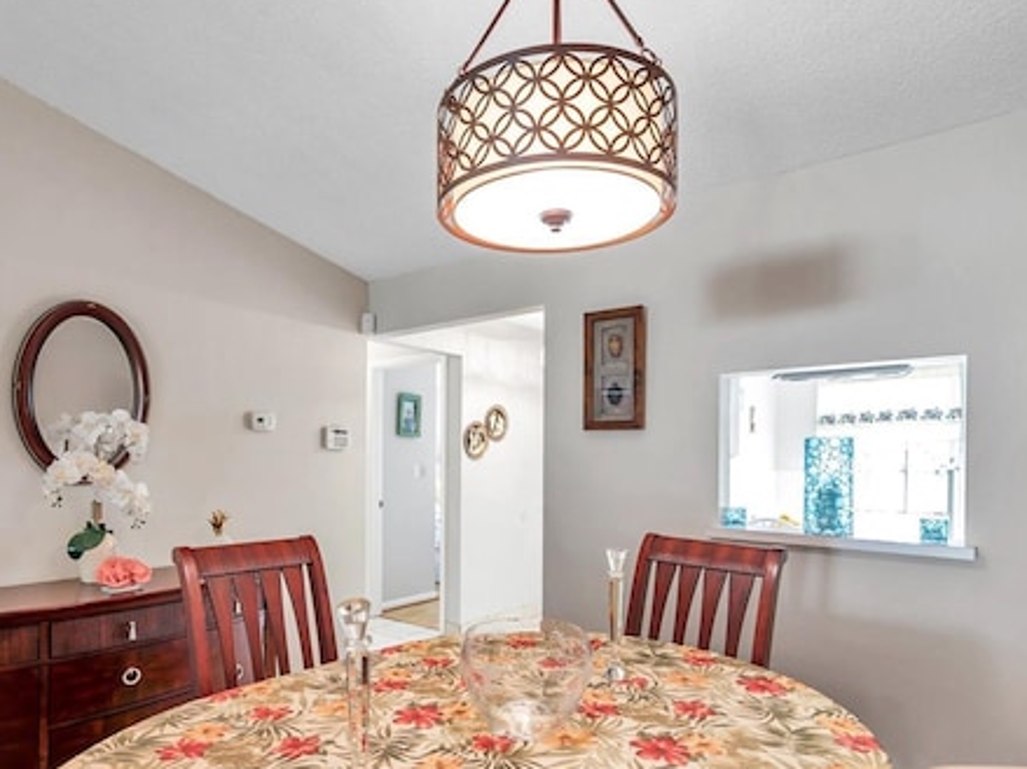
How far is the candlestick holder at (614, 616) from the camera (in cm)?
163.2
